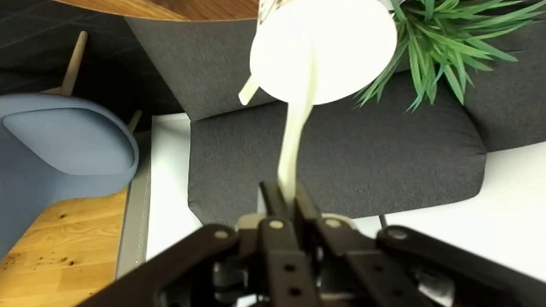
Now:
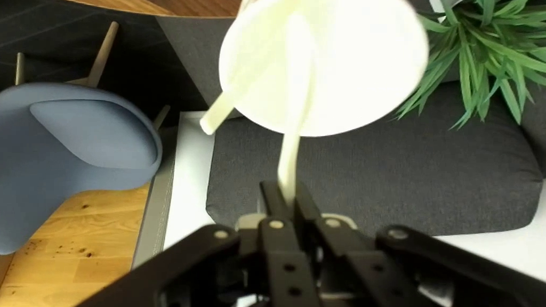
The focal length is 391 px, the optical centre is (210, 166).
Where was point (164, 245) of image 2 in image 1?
[147, 249]
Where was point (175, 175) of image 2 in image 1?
[152, 177]
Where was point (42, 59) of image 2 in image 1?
[11, 71]
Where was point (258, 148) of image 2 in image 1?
[234, 144]
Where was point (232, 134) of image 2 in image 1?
[208, 132]
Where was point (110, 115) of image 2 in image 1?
[86, 122]
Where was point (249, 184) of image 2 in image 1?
[228, 178]
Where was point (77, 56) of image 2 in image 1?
[47, 66]
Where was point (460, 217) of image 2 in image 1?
[420, 192]
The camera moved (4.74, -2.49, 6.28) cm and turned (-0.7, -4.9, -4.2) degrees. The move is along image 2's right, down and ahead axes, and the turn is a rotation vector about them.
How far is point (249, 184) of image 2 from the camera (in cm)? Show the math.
Match in image 1: (228, 178)
Lens distortion: small
Without the rotation = (228, 178) rotated by (0.7, 4.9, 4.2) degrees = (261, 176)
Disparity in x = 261 - 249 = 12 px
Pixels from centre = 261 - 210 = 51 px
Depth = (focal length * move right - pixels from centre * move ahead) / disparity = (391 * 4.74 - 51 * 6.28) / 12 = (1853.34 - 320.28) / 12 = 1533.06 / 12 = 127.8 cm
